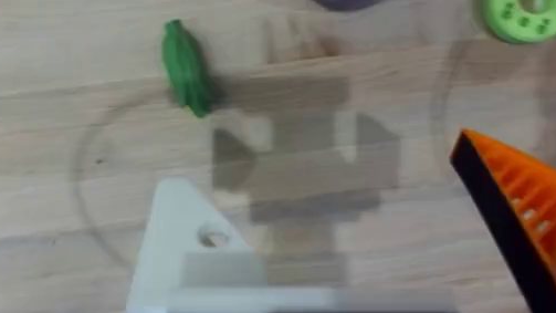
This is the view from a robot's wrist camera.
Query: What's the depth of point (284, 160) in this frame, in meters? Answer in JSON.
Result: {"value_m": 0.414}
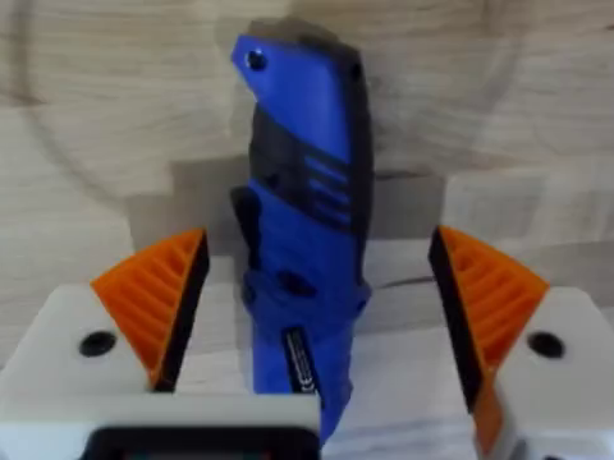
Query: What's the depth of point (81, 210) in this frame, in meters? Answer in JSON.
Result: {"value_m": 0.201}
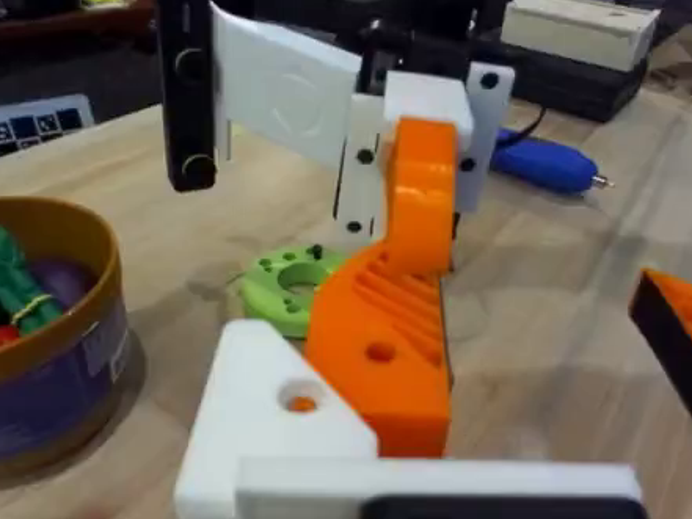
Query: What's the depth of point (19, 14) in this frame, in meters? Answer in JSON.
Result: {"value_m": 1.333}
